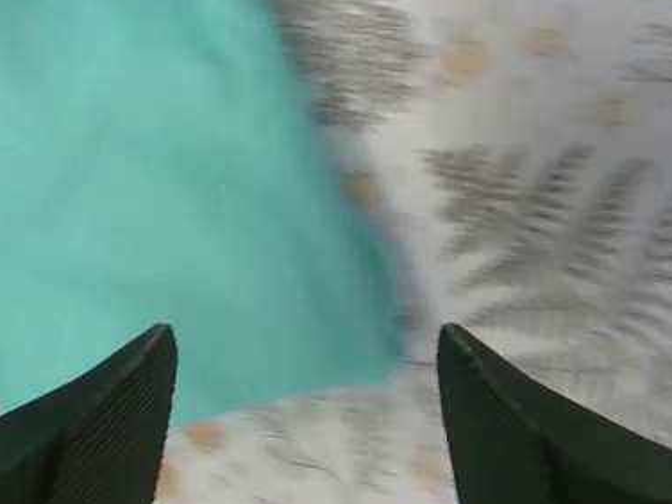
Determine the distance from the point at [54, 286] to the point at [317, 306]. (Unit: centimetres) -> 11.6 cm.
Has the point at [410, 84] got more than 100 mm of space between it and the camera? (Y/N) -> Y.
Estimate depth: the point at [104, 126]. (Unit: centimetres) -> 28.2 cm.
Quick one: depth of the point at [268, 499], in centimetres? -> 30.5 cm.
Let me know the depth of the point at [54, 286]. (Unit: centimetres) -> 29.9 cm.
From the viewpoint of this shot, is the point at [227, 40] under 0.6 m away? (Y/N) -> Y.
